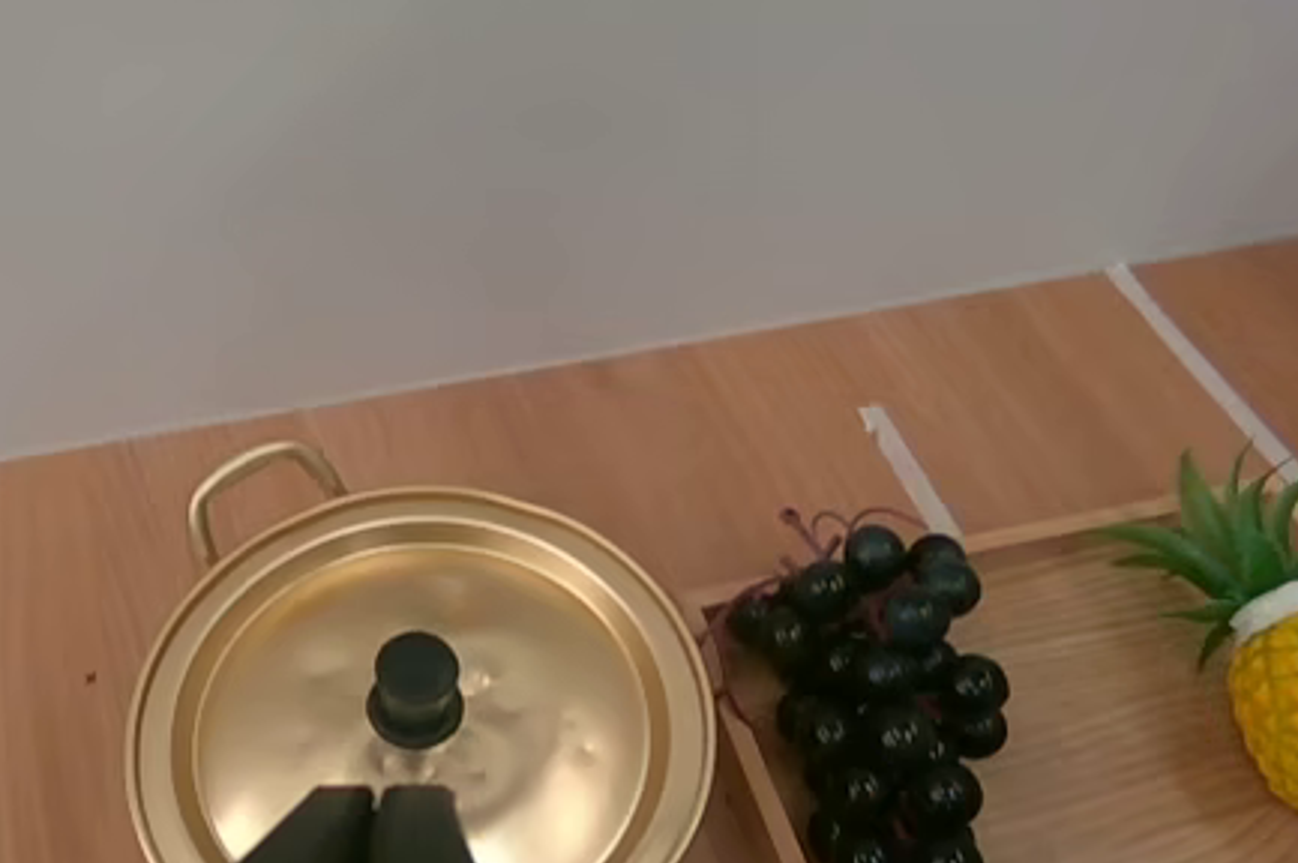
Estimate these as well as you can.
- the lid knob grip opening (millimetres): 24
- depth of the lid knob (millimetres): 316
